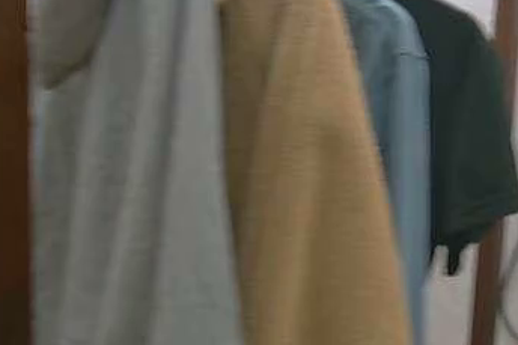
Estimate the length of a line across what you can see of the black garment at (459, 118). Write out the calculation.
Actual span ≈ 23.7 cm
Endpoints: (441, 0), (479, 238)
Apparent span = √((479 - 441)² + (238 - 0)²) = 241 px
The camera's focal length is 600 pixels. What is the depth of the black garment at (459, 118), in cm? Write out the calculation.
Depth = focal length × actual span / apparent span = 600 × 23.7 / 241 = 59.0 cm
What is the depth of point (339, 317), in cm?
38.3
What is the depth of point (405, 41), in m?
0.48
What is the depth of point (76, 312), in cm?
41.9
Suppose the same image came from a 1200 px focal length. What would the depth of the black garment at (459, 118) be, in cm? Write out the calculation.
Depth = focal length × actual span / apparent span = 1200 × 23.7 / 241 = 118.0 cm
